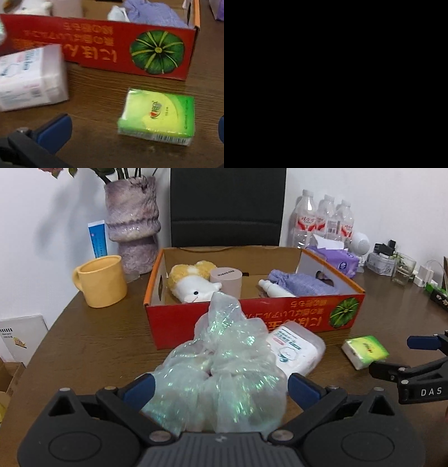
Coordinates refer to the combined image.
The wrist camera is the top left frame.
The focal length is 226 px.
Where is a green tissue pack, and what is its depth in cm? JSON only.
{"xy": [158, 117], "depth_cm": 19.4}
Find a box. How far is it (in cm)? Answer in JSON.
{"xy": [97, 41], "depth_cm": 24.6}
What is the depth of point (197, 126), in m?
0.212
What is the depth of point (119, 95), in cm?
24.2
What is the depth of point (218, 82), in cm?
26.9
